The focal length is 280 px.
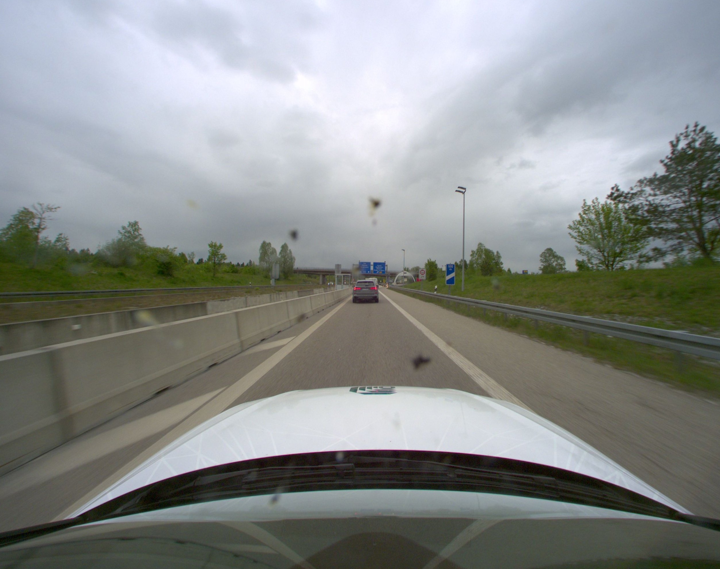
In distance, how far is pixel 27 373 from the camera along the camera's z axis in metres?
2.63

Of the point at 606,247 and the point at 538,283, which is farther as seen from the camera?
the point at 606,247

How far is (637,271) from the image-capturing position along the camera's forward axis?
13428 mm

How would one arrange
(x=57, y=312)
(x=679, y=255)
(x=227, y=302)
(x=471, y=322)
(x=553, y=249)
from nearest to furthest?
1. (x=57, y=312)
2. (x=471, y=322)
3. (x=227, y=302)
4. (x=679, y=255)
5. (x=553, y=249)

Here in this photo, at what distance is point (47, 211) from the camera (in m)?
24.6

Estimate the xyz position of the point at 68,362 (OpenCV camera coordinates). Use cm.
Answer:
(-297, 79, 296)

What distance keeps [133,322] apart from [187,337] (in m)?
4.30

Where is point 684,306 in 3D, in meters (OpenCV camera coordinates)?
(10.19, 0.69, 8.44)

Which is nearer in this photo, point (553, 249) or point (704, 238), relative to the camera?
point (704, 238)

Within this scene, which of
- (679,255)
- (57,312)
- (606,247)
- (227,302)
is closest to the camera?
(57,312)

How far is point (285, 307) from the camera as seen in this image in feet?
32.0

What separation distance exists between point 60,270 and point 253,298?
83.0 feet

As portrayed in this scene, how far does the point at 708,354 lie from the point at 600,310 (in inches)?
321

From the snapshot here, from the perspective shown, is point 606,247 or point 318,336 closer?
point 318,336

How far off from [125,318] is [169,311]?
1602 millimetres

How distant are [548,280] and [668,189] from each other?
7630mm

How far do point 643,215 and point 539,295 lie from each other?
7938 millimetres

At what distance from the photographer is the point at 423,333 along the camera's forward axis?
26.9 ft

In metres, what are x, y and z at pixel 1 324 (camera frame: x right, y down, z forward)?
(-6.28, 0.69, 5.11)

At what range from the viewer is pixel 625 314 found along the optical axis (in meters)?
9.60

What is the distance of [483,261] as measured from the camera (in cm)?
5669

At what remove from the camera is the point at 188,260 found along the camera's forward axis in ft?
247

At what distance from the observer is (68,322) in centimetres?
609
